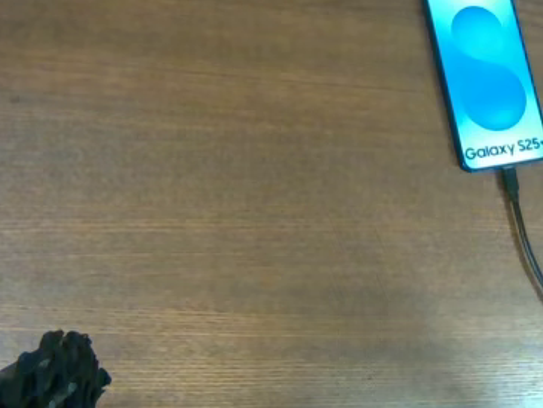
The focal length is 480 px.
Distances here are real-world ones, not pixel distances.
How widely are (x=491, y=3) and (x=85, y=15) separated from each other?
0.304 metres

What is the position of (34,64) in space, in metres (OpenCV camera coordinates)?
(-0.155, -0.092, 0.336)

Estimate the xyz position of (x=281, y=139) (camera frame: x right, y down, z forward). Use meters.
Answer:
(0.008, -0.046, 0.342)

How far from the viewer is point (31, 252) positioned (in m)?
0.320

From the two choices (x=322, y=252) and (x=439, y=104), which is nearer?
(x=322, y=252)

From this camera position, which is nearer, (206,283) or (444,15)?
(206,283)

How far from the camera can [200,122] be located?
0.339 metres

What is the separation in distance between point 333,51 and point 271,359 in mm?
223

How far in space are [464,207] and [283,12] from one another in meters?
0.198

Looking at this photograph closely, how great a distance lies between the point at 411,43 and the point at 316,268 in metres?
0.187

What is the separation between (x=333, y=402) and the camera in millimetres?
320

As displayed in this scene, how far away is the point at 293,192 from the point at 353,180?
0.044 meters

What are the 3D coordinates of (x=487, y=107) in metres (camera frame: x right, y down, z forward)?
(0.165, -0.073, 0.350)

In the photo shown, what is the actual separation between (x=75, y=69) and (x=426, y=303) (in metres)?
0.289

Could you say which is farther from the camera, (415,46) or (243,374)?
(415,46)

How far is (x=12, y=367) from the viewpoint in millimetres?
82

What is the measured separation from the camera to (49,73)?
336mm

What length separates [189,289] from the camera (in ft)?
1.062

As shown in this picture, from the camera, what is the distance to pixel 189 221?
0.329m

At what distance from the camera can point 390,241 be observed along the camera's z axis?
1.108 feet

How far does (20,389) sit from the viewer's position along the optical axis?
3.06 inches
